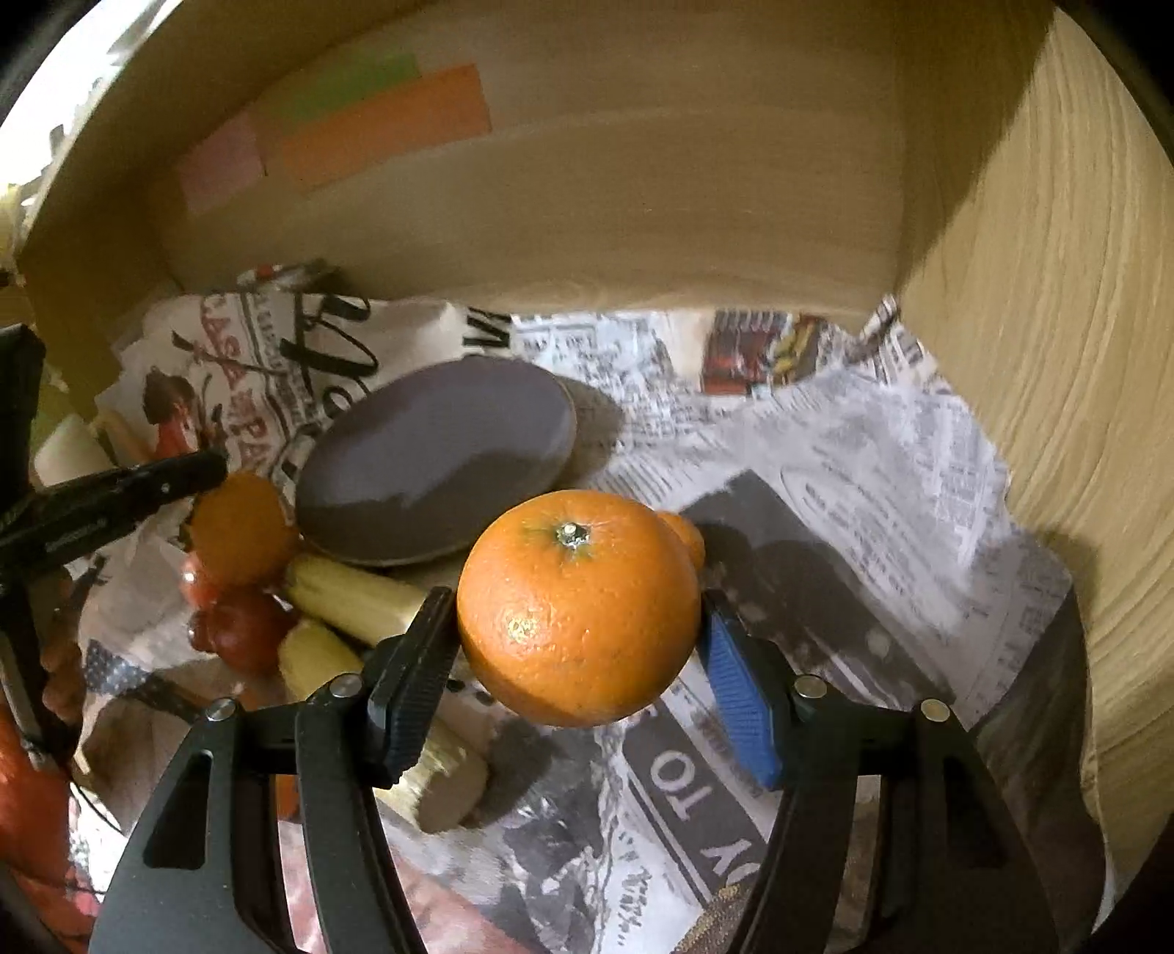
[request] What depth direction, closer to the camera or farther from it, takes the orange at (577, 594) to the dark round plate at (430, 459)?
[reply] farther
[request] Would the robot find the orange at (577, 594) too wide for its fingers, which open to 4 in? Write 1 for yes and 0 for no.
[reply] 0
